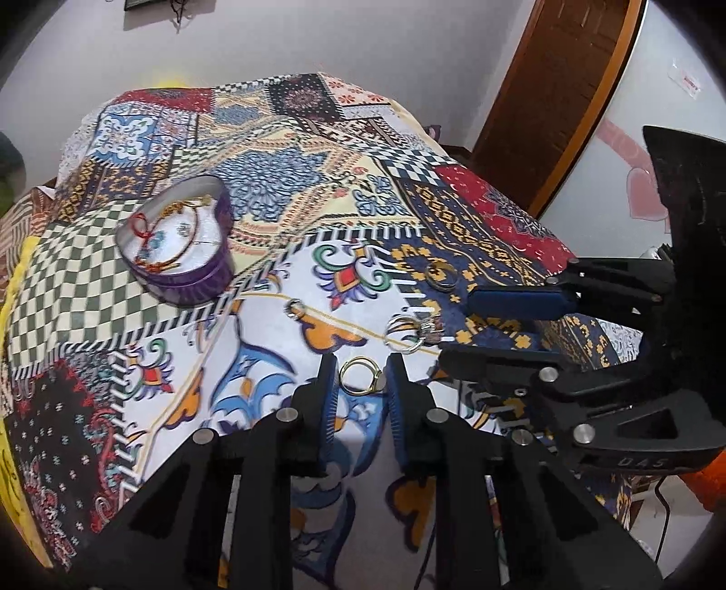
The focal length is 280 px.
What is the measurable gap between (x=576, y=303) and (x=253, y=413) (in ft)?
0.53

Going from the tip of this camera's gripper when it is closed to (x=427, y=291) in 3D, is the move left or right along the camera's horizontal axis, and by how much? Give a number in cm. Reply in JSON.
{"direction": "right", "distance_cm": 3.8}

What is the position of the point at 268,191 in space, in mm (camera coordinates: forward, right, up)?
(229, -86, 91)

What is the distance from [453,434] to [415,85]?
1842 mm

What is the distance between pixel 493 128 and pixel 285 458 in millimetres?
2242

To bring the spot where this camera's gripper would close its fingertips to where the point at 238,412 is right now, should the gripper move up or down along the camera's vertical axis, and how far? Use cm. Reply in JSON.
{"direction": "down", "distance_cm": 1.8}

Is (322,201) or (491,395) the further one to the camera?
(322,201)

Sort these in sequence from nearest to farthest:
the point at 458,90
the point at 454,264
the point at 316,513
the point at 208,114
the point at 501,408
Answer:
the point at 316,513
the point at 501,408
the point at 454,264
the point at 208,114
the point at 458,90

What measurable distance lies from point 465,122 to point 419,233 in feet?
6.97

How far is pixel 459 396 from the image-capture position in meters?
0.12

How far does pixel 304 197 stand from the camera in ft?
0.71

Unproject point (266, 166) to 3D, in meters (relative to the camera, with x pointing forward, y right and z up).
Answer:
(0.252, -0.100, 0.128)

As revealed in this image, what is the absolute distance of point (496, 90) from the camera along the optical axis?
147.7cm

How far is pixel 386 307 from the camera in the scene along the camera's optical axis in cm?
15.1

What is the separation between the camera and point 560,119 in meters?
1.16

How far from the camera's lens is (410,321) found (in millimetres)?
148

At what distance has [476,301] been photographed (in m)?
0.14

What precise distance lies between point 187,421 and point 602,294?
228 mm

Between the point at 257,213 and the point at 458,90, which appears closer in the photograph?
the point at 257,213

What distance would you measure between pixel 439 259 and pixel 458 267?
1.8 centimetres

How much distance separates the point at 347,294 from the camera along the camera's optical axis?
0.492 feet

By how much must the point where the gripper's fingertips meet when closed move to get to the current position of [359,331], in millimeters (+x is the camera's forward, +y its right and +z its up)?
(8, -2, 15)

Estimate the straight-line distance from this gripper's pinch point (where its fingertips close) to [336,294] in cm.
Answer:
4.1

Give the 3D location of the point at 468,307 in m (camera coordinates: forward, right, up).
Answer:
(0.149, 0.059, -0.009)

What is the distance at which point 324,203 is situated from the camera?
20.7 cm

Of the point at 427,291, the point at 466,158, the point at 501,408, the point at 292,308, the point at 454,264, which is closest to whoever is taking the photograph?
the point at 501,408

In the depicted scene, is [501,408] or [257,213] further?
[257,213]
